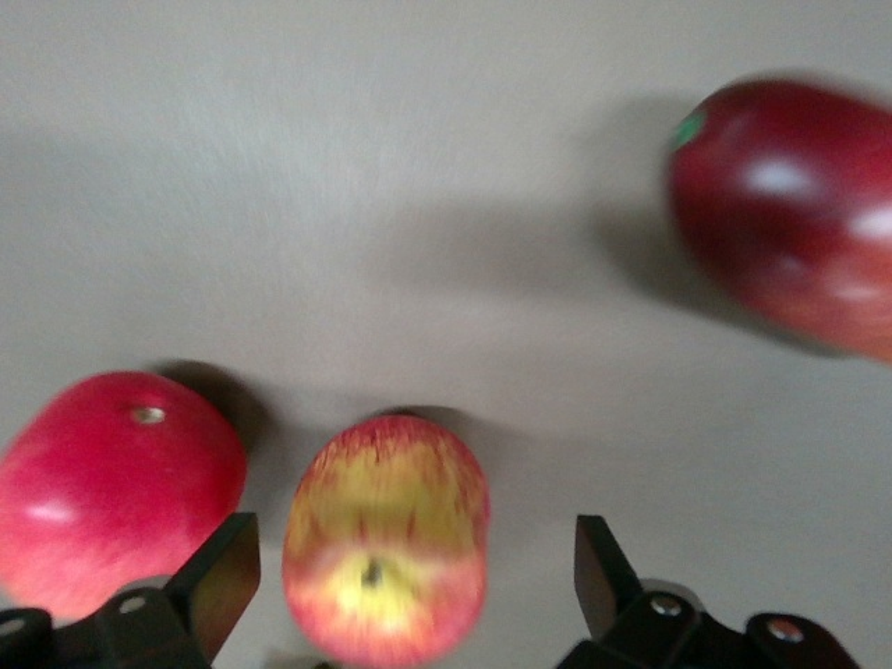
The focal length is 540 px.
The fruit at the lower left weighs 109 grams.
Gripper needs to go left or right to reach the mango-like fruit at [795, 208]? right
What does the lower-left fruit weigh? The lower-left fruit weighs 109 grams.
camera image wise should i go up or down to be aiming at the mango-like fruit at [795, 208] up
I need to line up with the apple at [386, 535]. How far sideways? 0.8 cm to the left
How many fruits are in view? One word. Three
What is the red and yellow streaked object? An apple.
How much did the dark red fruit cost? The photo can't show what the dark red fruit cost.
